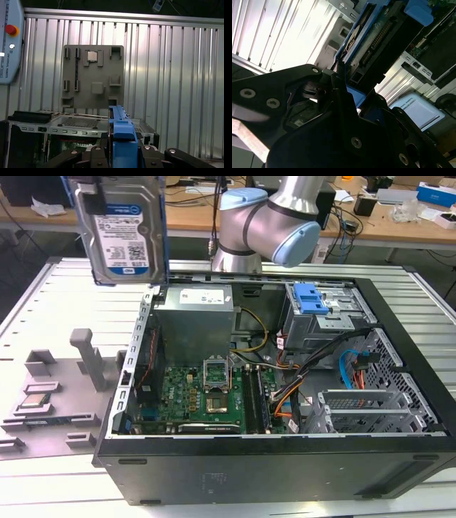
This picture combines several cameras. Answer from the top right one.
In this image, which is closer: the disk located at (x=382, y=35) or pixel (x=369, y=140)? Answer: pixel (x=369, y=140)
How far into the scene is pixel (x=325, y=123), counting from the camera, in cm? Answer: 7.4 centimetres
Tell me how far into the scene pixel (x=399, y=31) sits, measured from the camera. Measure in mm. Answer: 103 millimetres
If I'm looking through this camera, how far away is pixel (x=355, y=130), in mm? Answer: 71 millimetres
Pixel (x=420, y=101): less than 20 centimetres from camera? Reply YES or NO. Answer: NO
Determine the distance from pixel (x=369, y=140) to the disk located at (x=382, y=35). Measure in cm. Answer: 7.9 centimetres
